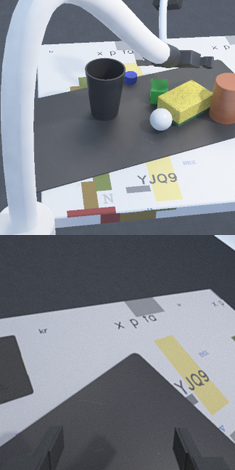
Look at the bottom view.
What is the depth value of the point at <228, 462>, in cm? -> about 21.3 centimeters
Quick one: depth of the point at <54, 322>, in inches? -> about 10.8 inches
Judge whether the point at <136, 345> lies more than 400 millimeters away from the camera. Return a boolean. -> false
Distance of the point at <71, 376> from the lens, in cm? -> about 23.0 centimeters
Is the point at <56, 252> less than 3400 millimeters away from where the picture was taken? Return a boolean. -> true
